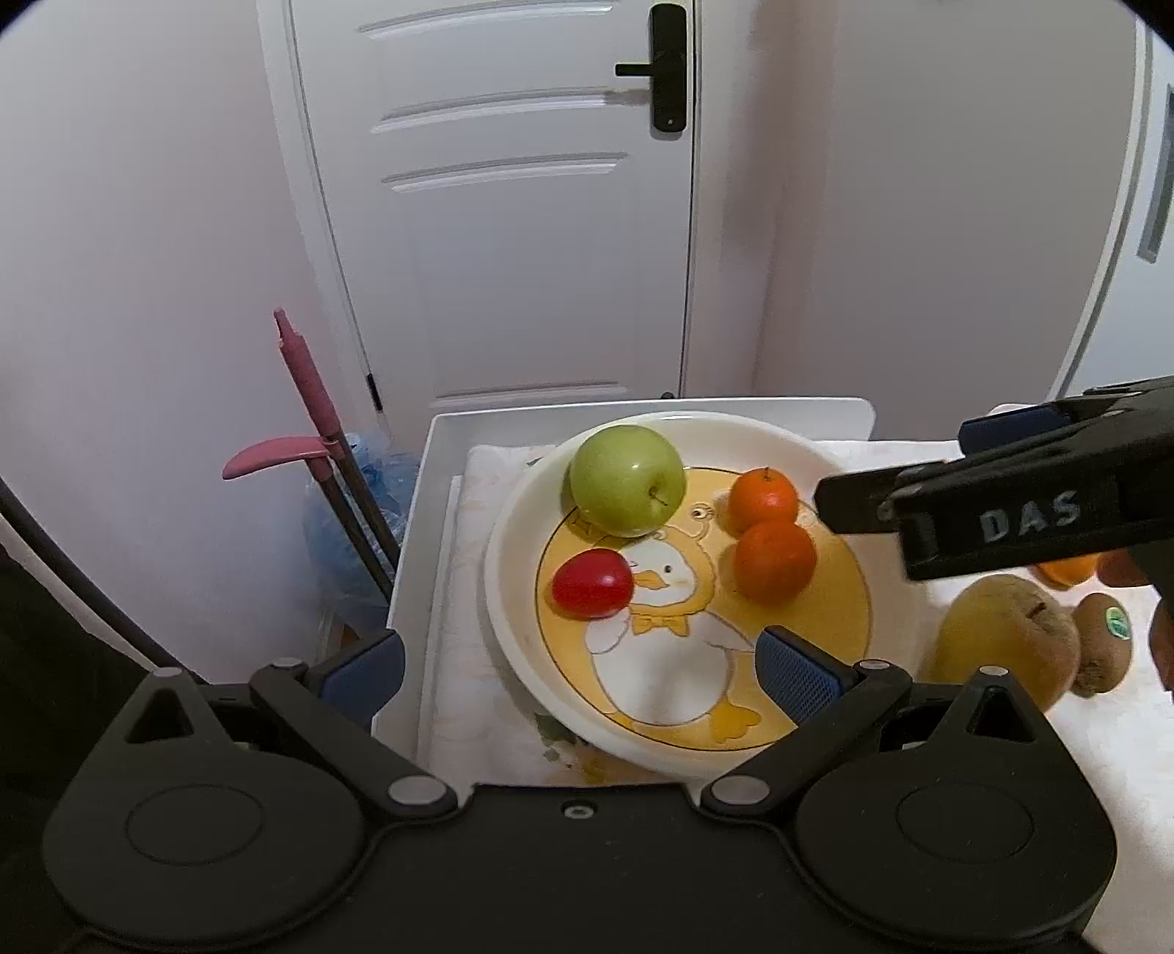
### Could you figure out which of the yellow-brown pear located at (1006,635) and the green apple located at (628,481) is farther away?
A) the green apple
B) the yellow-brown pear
A) the green apple

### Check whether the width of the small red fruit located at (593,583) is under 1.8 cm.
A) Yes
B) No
B) No

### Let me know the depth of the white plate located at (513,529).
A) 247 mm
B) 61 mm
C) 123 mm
A) 247 mm

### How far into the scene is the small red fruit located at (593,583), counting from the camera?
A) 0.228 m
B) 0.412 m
A) 0.228 m

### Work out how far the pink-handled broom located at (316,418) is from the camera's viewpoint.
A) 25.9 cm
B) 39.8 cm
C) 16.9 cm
B) 39.8 cm

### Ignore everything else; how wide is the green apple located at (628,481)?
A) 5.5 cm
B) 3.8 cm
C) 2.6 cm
A) 5.5 cm

